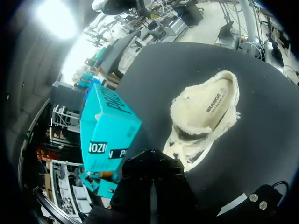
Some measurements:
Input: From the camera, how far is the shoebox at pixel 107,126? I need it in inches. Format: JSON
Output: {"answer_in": 10.8}
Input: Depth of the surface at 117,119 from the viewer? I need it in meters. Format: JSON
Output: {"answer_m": 0.287}
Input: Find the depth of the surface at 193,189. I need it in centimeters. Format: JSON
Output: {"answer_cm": 18.0}
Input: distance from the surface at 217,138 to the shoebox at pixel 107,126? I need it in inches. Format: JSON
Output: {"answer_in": 11.7}
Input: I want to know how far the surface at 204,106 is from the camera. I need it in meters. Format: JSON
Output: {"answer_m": 0.182}
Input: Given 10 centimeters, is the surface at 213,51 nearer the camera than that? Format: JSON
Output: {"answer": false}
